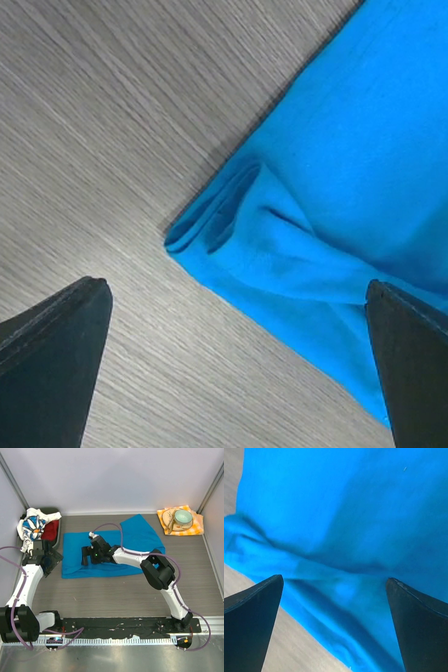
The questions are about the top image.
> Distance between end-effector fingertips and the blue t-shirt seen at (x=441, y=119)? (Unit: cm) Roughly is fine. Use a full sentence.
Right now, the blue t-shirt seen at (x=441, y=119) is 19 cm from the gripper tips.
